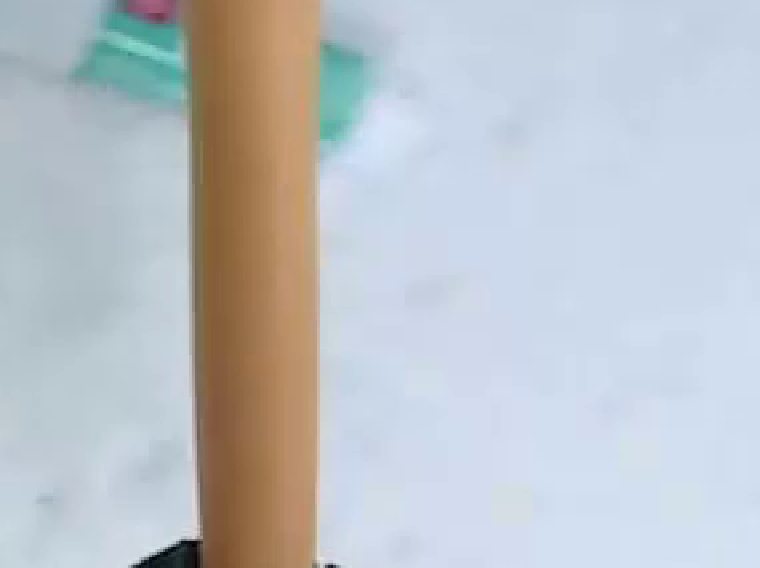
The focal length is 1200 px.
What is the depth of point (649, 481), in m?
0.300
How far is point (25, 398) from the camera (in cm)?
22.7
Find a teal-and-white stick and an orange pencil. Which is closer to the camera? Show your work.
Teal-and-white stick: pixel (140, 25), depth ≈ 21.2 cm
Orange pencil: pixel (254, 230), depth ≈ 11.7 cm
Comparison: 11.7 < 21.2
Closer: orange pencil
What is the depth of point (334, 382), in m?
0.260
